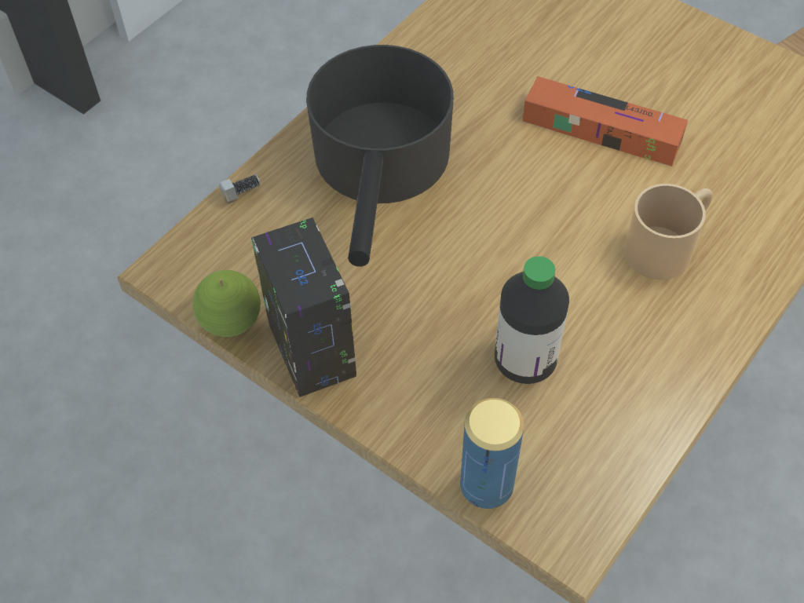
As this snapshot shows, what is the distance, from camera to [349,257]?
3.620 feet

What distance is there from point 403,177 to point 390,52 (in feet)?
0.545

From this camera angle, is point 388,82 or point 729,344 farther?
point 388,82

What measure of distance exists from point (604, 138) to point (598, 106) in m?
0.040

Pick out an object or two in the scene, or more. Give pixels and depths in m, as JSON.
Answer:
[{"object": "mug", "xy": [667, 219], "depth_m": 1.249}, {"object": "box", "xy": [306, 305], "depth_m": 1.023}]

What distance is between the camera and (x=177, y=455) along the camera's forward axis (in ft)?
6.897

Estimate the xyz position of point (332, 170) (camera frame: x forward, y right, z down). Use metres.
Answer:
(1.276, -0.081, -0.152)

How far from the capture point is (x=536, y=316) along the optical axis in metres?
1.056

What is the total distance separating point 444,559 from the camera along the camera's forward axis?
1.978 meters

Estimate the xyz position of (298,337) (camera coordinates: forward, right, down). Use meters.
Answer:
(1.055, -0.100, 0.034)

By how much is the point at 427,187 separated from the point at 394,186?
5.0 cm

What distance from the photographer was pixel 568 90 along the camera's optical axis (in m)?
1.342

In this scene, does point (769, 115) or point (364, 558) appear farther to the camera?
point (364, 558)

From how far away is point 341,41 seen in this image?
9.029 feet

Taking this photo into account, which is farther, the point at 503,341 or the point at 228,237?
the point at 228,237

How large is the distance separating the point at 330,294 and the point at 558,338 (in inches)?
9.39

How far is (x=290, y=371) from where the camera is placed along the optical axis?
1140 mm

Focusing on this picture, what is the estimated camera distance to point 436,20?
1.473 m
